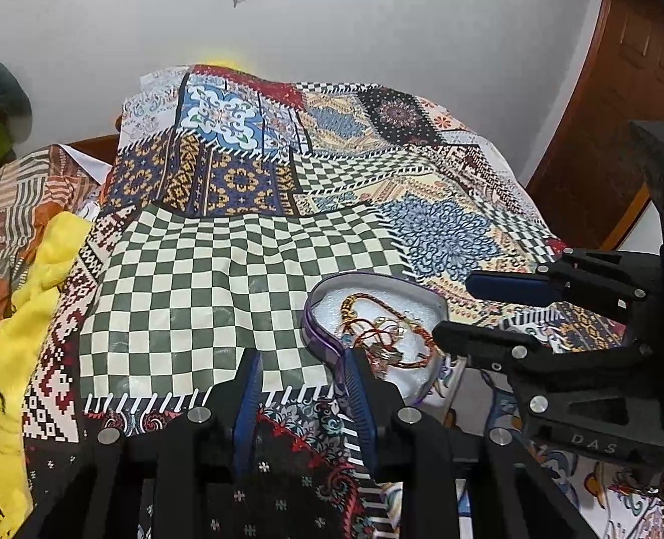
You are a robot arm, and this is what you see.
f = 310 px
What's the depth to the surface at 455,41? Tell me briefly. Roughly 111.3cm from the viewpoint.
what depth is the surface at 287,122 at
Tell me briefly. Estimated at 47.8cm.
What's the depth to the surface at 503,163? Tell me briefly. Looks like 61.2cm.
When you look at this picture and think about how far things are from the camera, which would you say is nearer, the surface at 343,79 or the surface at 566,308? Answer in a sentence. The surface at 566,308 is nearer the lens.
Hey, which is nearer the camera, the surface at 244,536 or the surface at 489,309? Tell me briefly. Looks like the surface at 244,536.
